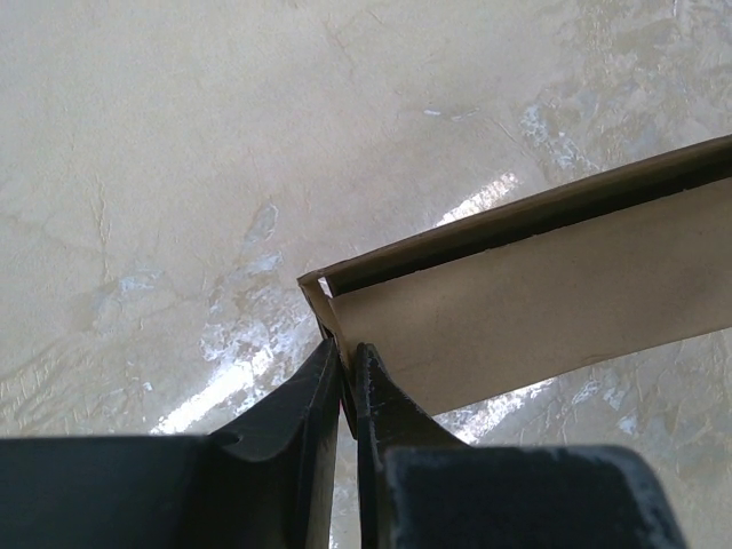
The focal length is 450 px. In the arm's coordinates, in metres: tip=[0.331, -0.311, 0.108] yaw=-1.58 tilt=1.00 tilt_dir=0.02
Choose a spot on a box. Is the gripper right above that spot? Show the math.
Box: at (601, 268)
Where the gripper would land: (364, 350)
Offset right in the picture: about 0.086 m
Offset up in the picture: about 0.028 m
Picture right, in the arm's axes = (cos(yaw), sin(yaw)) = (cos(-1.58), sin(-1.58)) = (-0.009, -1.000)
Picture up, in the arm's axes = (-sin(yaw), cos(yaw)) = (1.000, -0.009)
Move = offset right * picture right + offset up * picture up = 0.086 * (-0.009, -1.000) + 0.028 * (1.000, -0.009) = (0.027, -0.086) m
Target = tip + move = (0.331, -0.311) + (0.027, -0.086) = (0.358, -0.397) m
Distance to move = sqrt(0.027^2 + (-0.086)^2) = 0.090 m
Lined up (within 0.02 m)? 0.090 >= 0.02, so no
